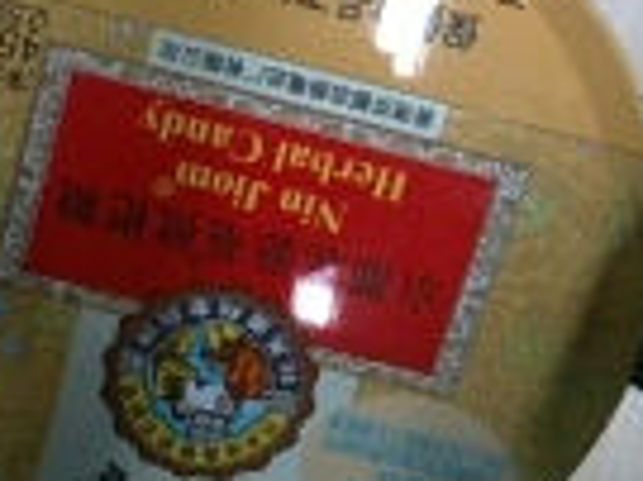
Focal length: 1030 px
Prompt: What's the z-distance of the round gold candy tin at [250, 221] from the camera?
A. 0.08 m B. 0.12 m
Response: A.

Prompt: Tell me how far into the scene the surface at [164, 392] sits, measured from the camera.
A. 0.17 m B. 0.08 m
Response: B.

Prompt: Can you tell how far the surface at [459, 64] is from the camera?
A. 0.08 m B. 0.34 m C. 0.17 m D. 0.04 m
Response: A.

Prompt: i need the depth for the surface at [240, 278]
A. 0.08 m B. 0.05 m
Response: A.

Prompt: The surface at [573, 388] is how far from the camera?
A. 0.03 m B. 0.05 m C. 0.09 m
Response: C.

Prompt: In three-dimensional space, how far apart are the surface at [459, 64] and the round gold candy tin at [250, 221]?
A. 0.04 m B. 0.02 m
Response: B.

